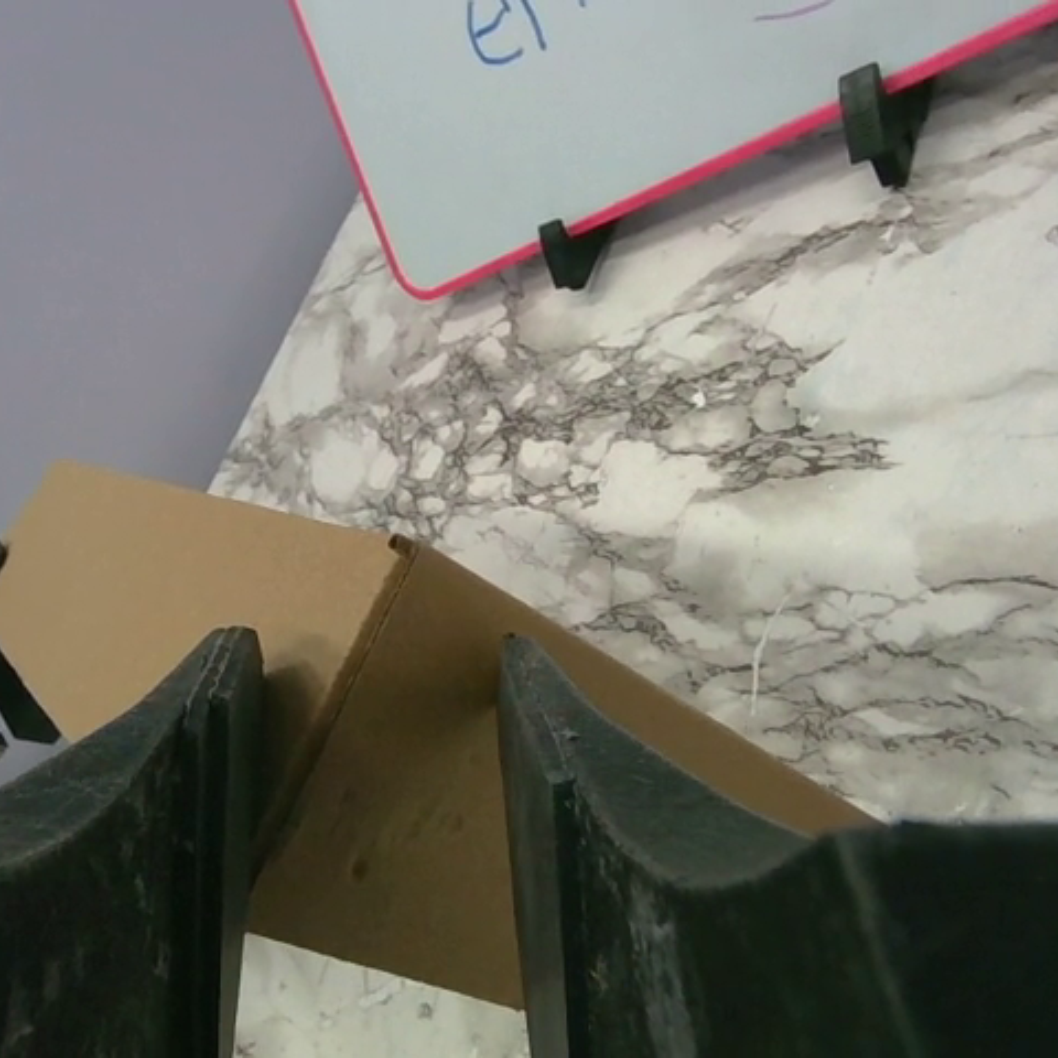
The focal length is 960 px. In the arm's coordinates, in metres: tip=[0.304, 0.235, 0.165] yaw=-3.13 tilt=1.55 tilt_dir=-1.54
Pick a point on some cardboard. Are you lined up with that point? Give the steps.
Cardboard: pixel (148, 563)
Spot straight below the gripper: (384, 656)
Offset right in the picture ≈ -0.068 m
Offset up in the picture ≈ 0.050 m
Picture right, in the arm's axes = (cos(yaw), sin(yaw)) = (cos(-3.13), sin(-3.13)) = (-1.000, -0.012)
Picture up, in the arm's axes = (-sin(yaw), cos(yaw)) = (0.012, -1.000)
Move = offset right · picture right + offset up · picture up = -0.068 · (-1.000, -0.012) + 0.050 · (0.012, -1.000) = (0.069, -0.049) m
Target = tip + move = (0.304, 0.235) + (0.069, -0.049) = (0.373, 0.186) m
Length of the move = √(0.069² + (-0.049)²) = 0.085 m
Lined up (within 0.02 m)? 0.085 ≥ 0.02, so no
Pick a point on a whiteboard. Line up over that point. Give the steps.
Whiteboard: pixel (532, 111)
Spot straight below the gripper: (384, 656)
Offset right in the picture ≈ -0.030 m (as if seen from straight overhead; perspective puts the point's pixel right of the landing spot)
Offset up in the picture ≈ 0.347 m
Picture right, in the arm's axes = (cos(yaw), sin(yaw)) = (cos(-3.13), sin(-3.13)) = (-1.000, -0.012)
Picture up, in the arm's axes = (-sin(yaw), cos(yaw)) = (0.012, -1.000)
Move = offset right · picture right + offset up · picture up = -0.030 · (-1.000, -0.012) + 0.347 · (0.012, -1.000) = (0.034, -0.347) m
Target = tip + move = (0.304, 0.235) + (0.034, -0.347) = (0.338, -0.112) m
Length of the move = √(0.034² + (-0.347)²) = 0.349 m
Lined up before the move (within 0.02 m)? 0.349 ≥ 0.02, so no
